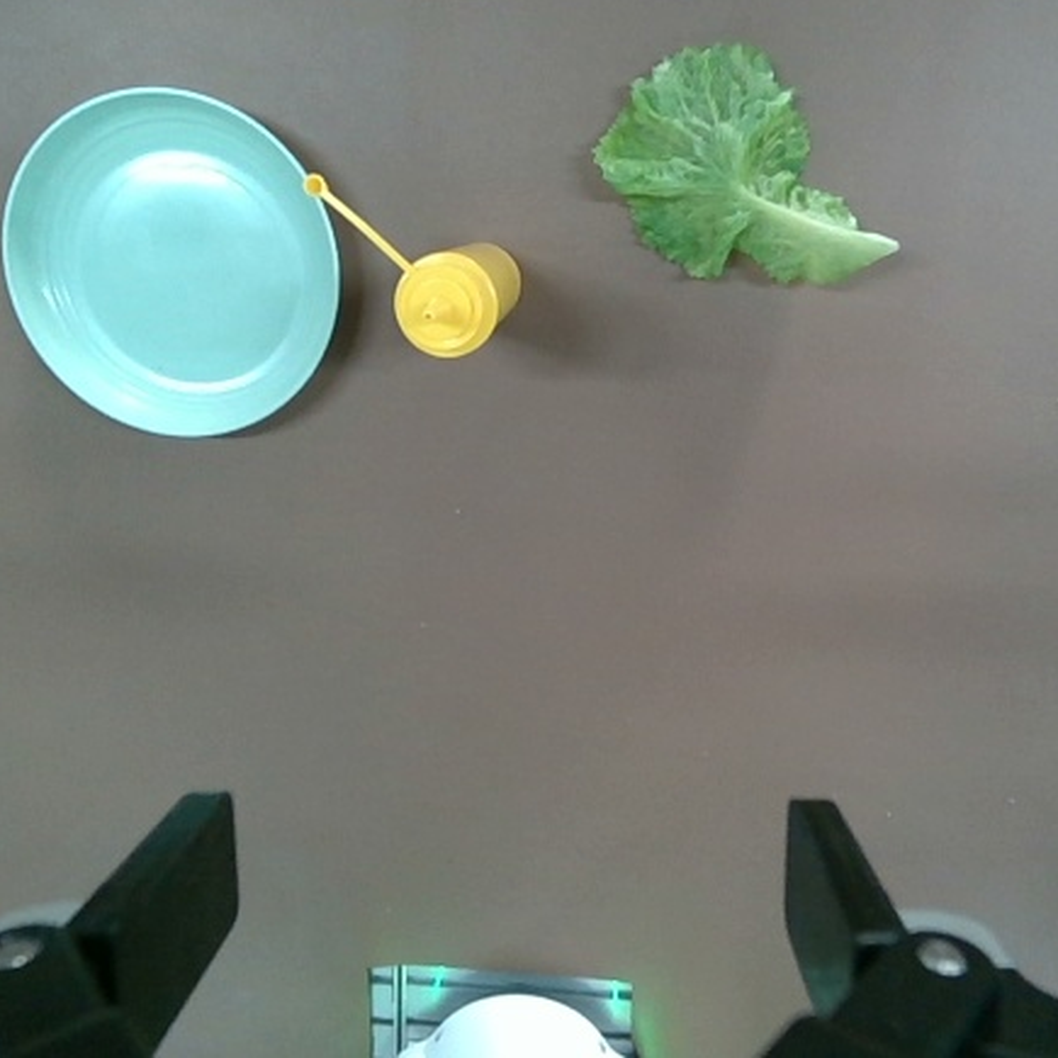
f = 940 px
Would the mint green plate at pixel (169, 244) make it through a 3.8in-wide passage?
No
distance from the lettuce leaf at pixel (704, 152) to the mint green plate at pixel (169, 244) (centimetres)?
Approximately 32.0cm
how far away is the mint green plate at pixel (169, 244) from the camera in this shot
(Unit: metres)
Approximately 0.560m
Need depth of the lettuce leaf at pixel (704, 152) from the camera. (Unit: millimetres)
Approximately 526mm
